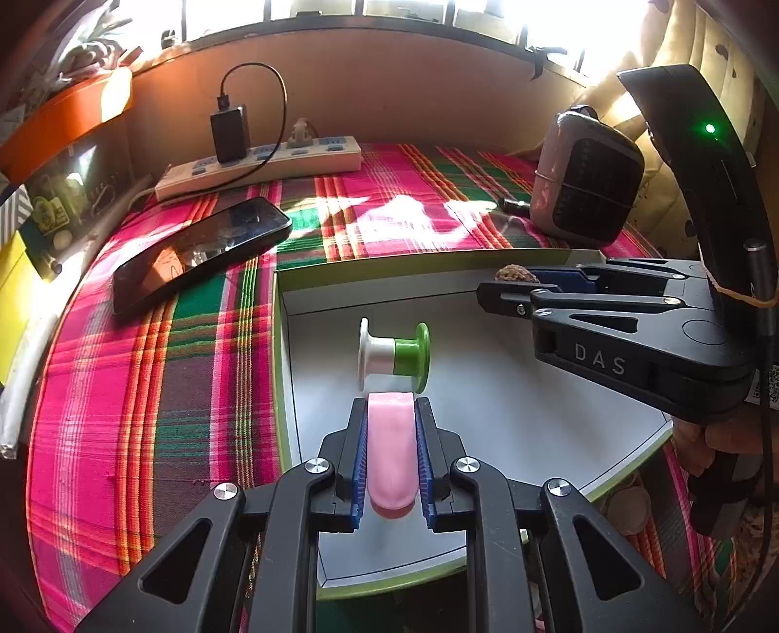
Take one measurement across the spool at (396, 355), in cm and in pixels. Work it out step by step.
Actual span ~ 2.9 cm
Endpoints: (358, 354), (429, 356)
Span in the image = sqrt((429 - 358)**2 + (356 - 354)**2) = 71 px
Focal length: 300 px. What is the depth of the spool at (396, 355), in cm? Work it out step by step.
Distance from the camera = focal length * actual span / span in the image = 300 * 2.9 / 71 = 12.3 cm
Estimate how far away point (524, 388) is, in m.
0.154
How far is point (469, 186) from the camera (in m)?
0.316
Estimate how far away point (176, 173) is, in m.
0.263
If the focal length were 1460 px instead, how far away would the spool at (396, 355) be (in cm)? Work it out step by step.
Distance from the camera = focal length * actual span / span in the image = 1460 * 2.9 / 71 = 59.6 cm
